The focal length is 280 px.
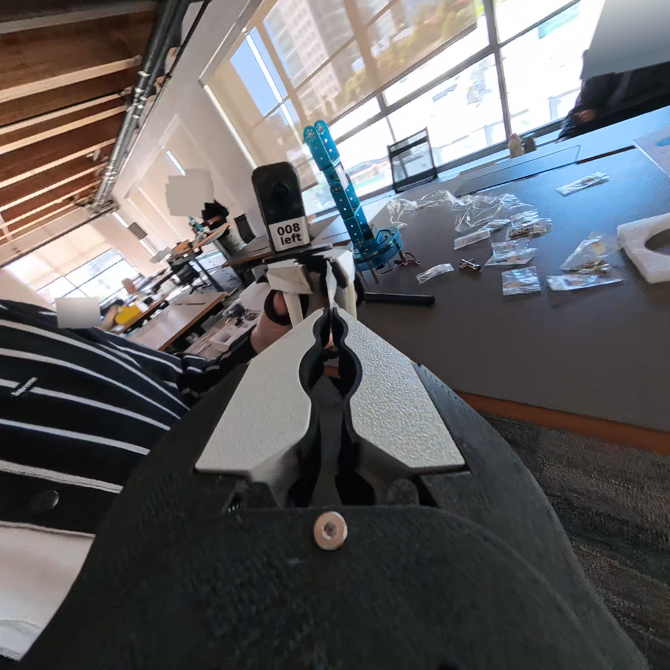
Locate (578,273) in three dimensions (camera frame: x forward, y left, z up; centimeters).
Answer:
(35.2, -30.5, 7.7)

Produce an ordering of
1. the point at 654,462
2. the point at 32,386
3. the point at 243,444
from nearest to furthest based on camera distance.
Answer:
the point at 243,444, the point at 32,386, the point at 654,462

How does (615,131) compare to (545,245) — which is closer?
(545,245)

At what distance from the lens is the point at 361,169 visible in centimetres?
414.4

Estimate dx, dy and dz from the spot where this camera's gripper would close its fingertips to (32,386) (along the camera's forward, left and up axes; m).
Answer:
(0.090, 0.260, -0.058)

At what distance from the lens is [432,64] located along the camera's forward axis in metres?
2.94

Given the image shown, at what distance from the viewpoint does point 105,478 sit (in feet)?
0.76

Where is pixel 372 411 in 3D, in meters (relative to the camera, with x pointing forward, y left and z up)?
(0.078, -0.011, -0.021)

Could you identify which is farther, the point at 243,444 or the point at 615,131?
the point at 615,131

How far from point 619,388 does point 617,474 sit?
1.15m

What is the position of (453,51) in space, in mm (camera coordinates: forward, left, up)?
(2791, -1180, 2815)

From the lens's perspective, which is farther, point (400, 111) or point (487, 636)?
point (400, 111)

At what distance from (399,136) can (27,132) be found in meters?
4.91

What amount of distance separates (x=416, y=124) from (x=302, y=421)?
4306 mm

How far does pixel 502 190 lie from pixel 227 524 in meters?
0.80

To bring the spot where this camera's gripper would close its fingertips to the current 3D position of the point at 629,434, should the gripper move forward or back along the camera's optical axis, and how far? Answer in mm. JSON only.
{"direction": "forward", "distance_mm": 70}

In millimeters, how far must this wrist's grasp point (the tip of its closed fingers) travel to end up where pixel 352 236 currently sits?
436

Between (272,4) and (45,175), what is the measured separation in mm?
4774

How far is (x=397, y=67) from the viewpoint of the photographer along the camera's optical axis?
10.152 feet

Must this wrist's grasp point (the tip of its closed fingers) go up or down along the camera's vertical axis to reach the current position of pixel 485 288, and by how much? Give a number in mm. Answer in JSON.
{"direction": "up", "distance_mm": 55}

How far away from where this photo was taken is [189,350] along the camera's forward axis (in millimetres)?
1892

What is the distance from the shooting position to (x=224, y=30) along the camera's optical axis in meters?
3.48

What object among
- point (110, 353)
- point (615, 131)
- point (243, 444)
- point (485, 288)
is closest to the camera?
point (243, 444)

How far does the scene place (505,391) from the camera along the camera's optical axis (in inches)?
11.21

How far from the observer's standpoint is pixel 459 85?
295.0 centimetres

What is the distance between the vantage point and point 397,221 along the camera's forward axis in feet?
2.61

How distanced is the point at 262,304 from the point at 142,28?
4658 mm
